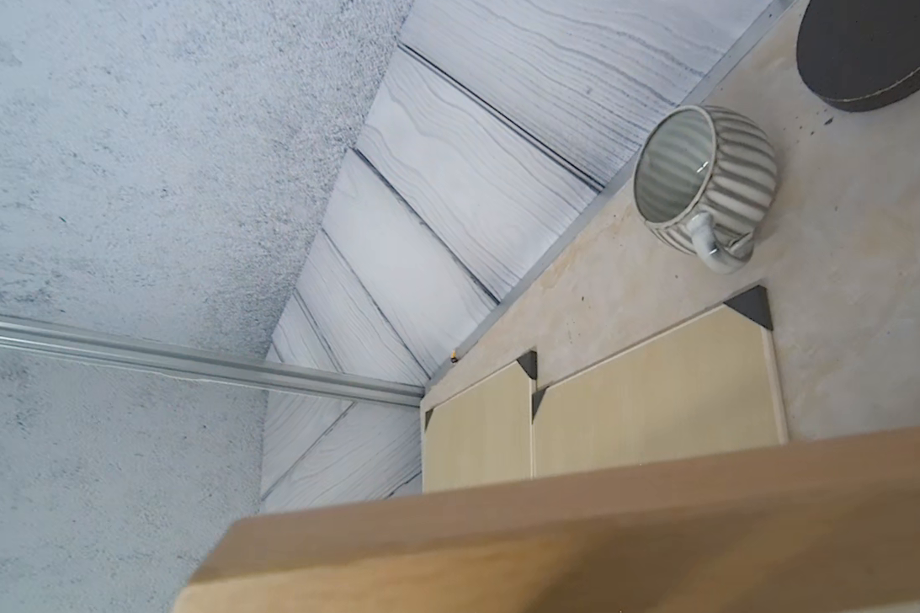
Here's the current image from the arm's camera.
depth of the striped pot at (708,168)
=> 38.2 centimetres
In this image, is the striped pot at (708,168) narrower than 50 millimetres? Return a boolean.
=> False
